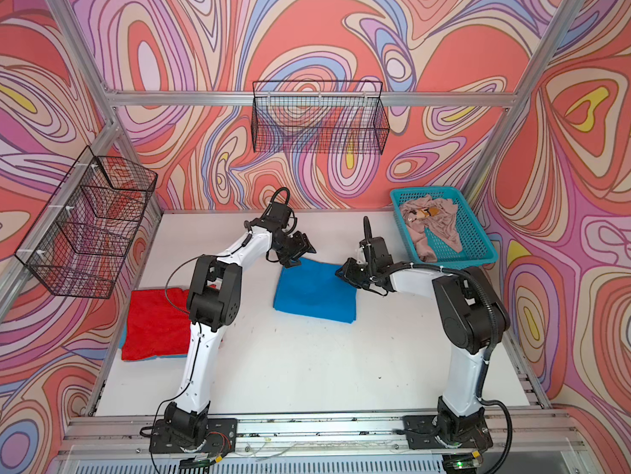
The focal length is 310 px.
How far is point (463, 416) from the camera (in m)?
0.63
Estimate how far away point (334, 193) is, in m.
1.24
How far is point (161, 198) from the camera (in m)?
1.23
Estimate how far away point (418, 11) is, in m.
0.80
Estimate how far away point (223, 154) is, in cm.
109.2
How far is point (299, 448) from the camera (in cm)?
73.2
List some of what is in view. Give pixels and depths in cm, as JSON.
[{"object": "aluminium base rail", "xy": [268, 449], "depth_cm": 73.8}, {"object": "beige t shirt", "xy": [439, 216], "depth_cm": 117.7}, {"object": "aluminium horizontal back bar", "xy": [114, 99], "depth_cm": 90.7}, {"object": "aluminium left frame post", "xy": [10, 284], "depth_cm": 58.5}]
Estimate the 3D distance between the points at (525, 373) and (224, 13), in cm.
125.8
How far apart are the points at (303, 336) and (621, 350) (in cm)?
70.4
